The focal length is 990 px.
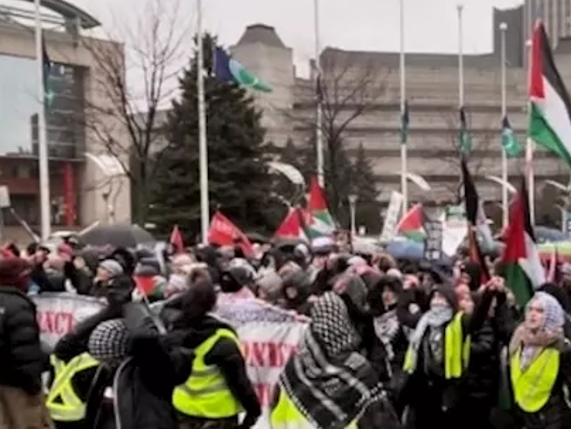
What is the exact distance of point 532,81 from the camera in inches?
332

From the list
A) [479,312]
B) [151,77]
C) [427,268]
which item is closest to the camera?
[479,312]

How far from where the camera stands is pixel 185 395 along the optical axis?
22.2 feet

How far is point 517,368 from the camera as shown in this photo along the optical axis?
6.41 meters

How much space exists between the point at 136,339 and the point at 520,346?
8.59ft

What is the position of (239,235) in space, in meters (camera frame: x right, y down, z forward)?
(-0.84, 0.44, 20.74)

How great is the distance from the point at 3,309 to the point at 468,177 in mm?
3639

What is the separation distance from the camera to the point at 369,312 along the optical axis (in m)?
8.20

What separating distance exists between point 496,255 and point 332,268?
2.04m

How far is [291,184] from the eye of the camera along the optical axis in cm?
4886

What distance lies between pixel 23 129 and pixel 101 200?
318 inches

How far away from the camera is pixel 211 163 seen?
37.0 metres

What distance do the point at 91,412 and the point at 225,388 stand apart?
1.54 metres

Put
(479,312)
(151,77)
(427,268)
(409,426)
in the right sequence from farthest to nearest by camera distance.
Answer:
(151,77)
(427,268)
(409,426)
(479,312)

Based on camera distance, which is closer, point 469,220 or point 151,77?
point 469,220

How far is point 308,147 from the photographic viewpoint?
64.9 meters

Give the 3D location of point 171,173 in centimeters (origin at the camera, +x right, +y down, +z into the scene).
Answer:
(-389, -144, 3772)

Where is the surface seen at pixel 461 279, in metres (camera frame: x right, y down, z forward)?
(1.78, 0.66, 9.91)

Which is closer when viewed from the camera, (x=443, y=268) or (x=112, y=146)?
(x=443, y=268)

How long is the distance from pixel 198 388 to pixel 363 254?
1030 centimetres

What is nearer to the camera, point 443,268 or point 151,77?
point 443,268

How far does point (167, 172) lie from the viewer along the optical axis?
37824mm

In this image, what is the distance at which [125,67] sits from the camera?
124 feet
